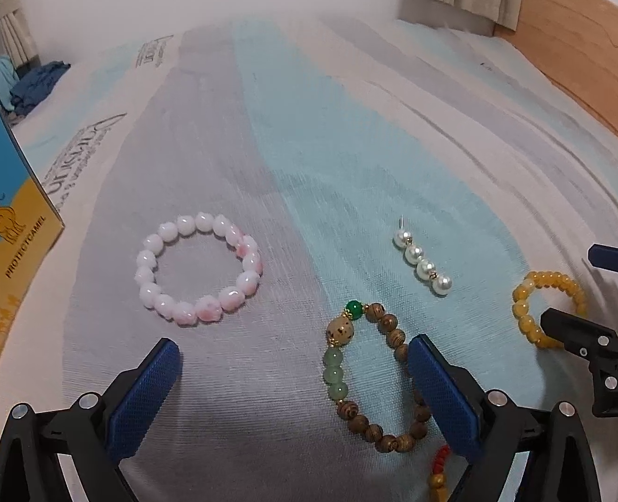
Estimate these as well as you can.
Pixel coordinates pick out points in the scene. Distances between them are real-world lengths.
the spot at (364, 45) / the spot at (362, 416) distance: 77.0 centimeters.
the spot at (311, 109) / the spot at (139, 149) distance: 18.7 centimeters.
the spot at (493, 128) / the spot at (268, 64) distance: 38.1 centimeters.
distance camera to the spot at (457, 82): 45.0 centimeters.
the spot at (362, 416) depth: 10.1 centimeters.
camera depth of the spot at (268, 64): 43.2 centimeters.
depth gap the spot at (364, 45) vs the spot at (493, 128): 28.0 centimeters.
